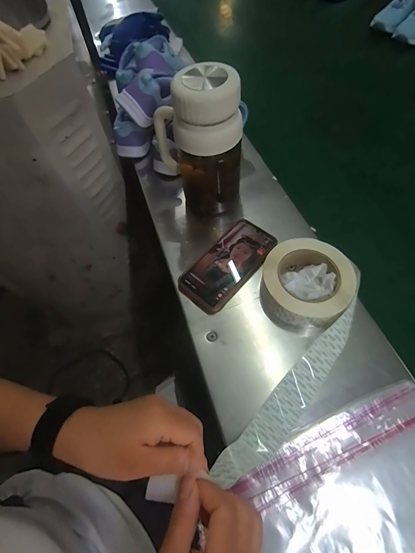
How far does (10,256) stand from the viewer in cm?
70.4

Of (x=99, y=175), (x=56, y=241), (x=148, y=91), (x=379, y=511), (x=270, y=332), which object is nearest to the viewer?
(x=379, y=511)

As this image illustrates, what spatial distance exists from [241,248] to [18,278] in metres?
0.651

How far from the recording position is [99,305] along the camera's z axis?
1.031 m

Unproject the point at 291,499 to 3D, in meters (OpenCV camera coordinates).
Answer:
(0.085, 0.226, 0.318)

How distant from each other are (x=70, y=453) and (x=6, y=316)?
112.7 cm

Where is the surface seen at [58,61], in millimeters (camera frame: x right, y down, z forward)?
(-248, -358, 458)

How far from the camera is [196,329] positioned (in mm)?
415

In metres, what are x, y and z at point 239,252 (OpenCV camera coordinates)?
(0.050, -0.040, 0.461)

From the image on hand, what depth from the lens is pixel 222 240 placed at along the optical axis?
1.537 ft

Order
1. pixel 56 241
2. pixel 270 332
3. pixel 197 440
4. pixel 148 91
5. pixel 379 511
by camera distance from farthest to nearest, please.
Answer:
pixel 56 241, pixel 148 91, pixel 270 332, pixel 379 511, pixel 197 440

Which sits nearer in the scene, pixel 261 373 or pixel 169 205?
pixel 261 373

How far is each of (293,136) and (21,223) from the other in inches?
25.20

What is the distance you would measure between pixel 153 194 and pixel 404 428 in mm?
580

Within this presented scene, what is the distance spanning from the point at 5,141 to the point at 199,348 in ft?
1.525

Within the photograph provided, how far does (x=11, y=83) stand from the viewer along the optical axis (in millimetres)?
436

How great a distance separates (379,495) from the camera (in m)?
0.315

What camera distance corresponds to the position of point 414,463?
12.76 inches

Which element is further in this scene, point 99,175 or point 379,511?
point 99,175

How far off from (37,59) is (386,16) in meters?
0.903

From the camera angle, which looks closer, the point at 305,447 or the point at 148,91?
the point at 305,447

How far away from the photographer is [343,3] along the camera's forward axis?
919mm

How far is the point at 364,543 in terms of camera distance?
0.301m
